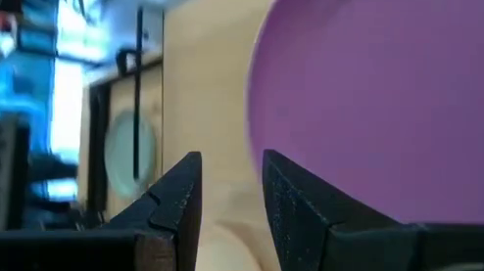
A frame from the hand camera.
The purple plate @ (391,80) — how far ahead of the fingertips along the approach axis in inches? 3.7 inches
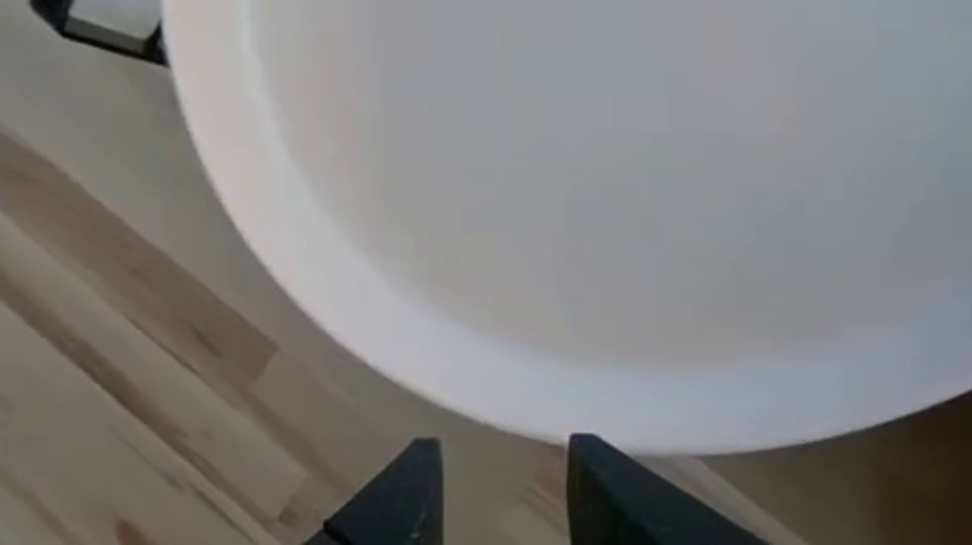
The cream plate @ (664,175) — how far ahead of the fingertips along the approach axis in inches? 2.1 inches
